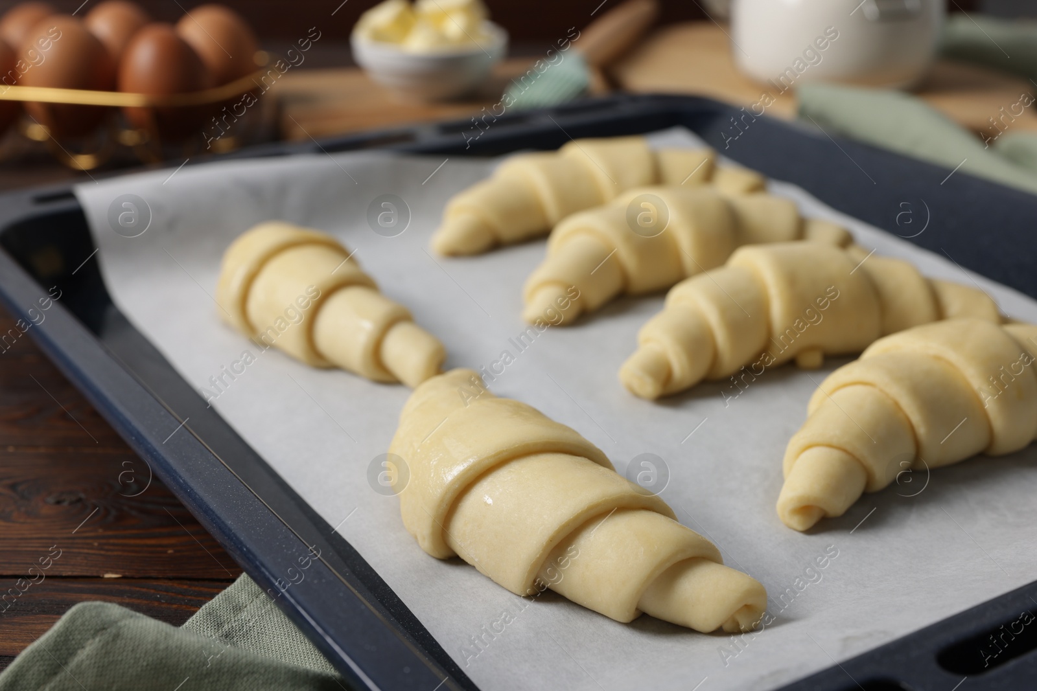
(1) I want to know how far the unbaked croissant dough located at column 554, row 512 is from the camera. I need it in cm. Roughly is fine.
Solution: approximately 40cm
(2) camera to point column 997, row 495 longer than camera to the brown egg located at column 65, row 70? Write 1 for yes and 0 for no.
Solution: 0
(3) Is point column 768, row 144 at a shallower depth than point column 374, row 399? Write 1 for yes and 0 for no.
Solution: 0
